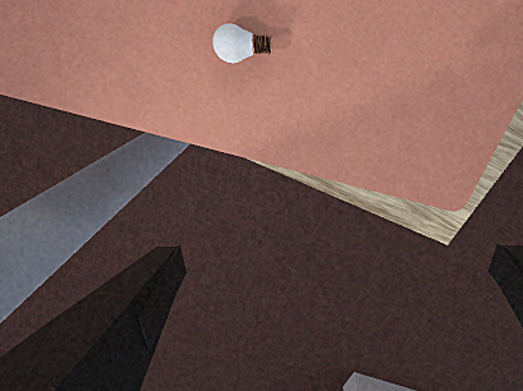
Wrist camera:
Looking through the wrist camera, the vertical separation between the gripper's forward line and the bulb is 5.5 cm up.
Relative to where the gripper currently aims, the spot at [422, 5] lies 7.6 cm right and 8.0 cm up.
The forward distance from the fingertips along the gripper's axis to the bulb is 17.5 cm.
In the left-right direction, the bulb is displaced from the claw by 5.7 cm left.
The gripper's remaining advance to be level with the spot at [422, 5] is 20.3 cm.
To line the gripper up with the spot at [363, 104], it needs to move 3.7 cm right.
